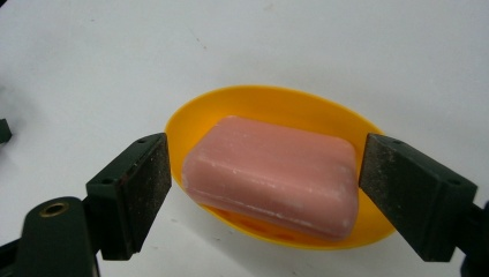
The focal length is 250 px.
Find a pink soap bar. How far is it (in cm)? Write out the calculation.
Pixel: (269, 171)
Edges: (192, 149), (356, 195)
Span in pixels = √((356 - 192)² + (195 - 149)²) = 170 px
Physical span ≈ 7.2 cm
Distance from the camera = focal length × physical span / span in pixels = 250 × 7.2 / 170 = 10.6 cm
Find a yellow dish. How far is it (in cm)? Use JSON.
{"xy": [280, 106], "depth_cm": 14.3}
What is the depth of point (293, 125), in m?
0.15
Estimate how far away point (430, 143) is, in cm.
16.1
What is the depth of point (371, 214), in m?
0.10
